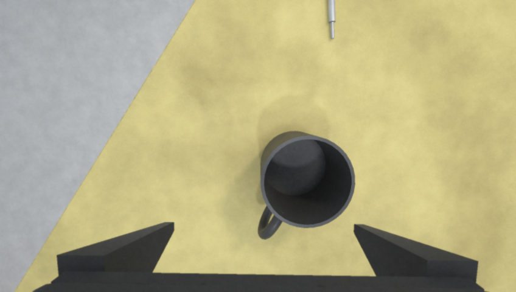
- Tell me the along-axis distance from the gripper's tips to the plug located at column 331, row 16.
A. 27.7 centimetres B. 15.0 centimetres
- B
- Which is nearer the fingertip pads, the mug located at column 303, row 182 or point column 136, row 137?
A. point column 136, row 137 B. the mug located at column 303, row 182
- B
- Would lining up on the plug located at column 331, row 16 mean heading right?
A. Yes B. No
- A
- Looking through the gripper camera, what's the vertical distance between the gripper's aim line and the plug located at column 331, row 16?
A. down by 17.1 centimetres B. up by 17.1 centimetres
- B
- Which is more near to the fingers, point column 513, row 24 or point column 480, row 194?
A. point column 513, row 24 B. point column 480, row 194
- B
